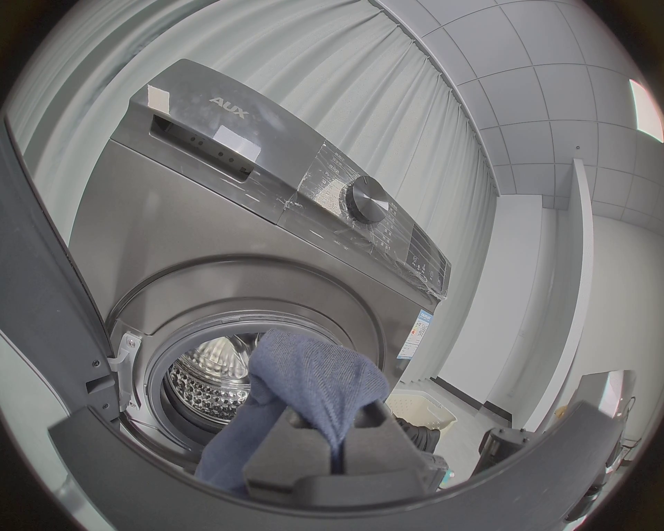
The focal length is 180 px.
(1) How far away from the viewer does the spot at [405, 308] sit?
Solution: 29.9cm
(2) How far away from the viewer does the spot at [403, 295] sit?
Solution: 28.7cm
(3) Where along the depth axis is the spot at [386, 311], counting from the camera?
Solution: 27.6cm
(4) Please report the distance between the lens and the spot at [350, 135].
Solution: 78.8cm
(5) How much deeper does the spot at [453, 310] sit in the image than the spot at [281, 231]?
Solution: 143.9cm
